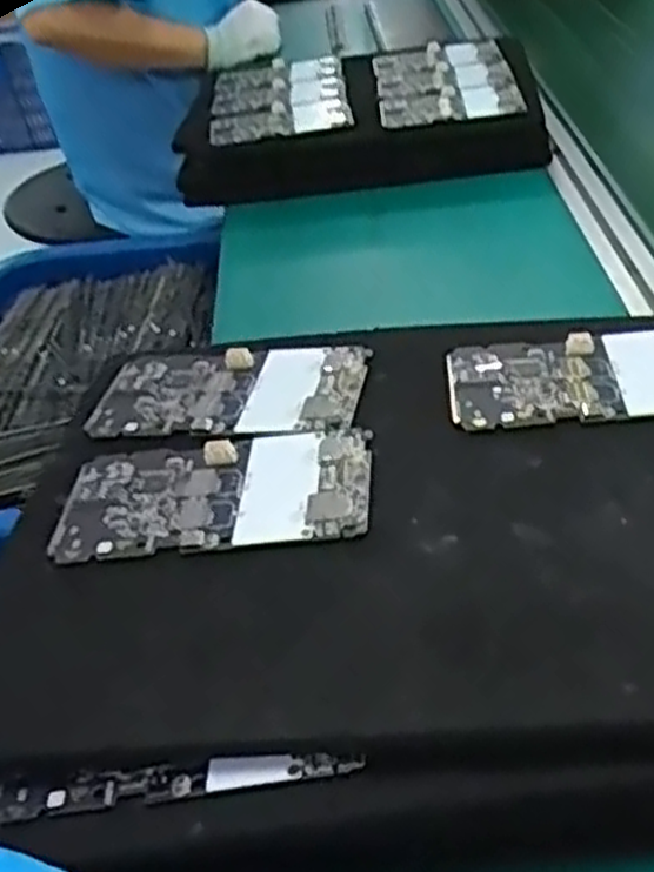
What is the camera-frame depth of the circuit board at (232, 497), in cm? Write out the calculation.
Opposite edges: (61, 510), (370, 481)
True size parallel to the image plane ≈ 13.1 cm
Size in pixels = √((370 - 61)² + (510 - 481)²) = 310 px
Focal length ≈ 930 px
Distance = focal length × true size / size in pixels = 930 × 13.1 / 310 = 39.3 cm
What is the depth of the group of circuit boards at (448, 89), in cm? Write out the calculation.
Opposite edges: (376, 90), (514, 73)
True size parallel to the image plane ≈ 13.4 cm
Size in pixels = √((514 - 376)² + (90 - 73)²) = 139 px
Distance = focal length × true size / size in pixels = 930 × 13.4 / 139 = 89.7 cm
